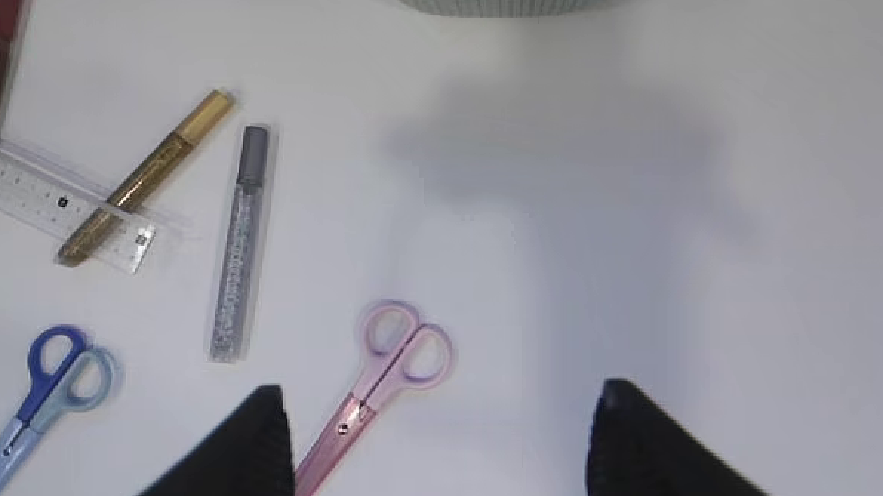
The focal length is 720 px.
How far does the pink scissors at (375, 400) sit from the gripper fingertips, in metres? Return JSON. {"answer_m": 0.272}
